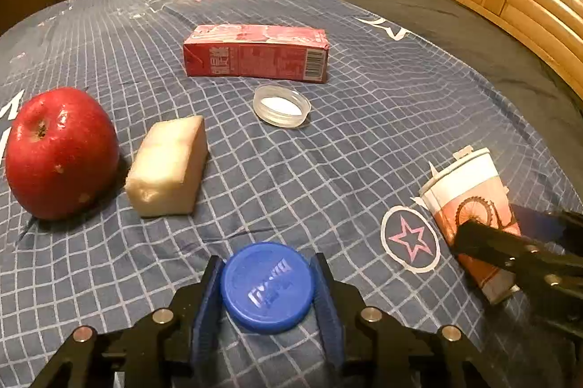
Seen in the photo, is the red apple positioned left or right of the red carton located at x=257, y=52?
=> left
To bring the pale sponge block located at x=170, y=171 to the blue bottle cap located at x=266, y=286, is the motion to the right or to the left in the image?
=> right
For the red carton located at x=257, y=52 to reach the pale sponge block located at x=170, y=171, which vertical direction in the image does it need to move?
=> down
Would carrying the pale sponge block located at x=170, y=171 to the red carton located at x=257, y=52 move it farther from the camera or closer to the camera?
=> farther
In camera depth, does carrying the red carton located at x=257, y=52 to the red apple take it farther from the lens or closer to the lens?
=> closer
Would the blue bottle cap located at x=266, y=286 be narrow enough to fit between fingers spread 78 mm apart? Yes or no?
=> yes
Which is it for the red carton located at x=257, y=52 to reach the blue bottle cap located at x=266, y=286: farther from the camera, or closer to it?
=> closer
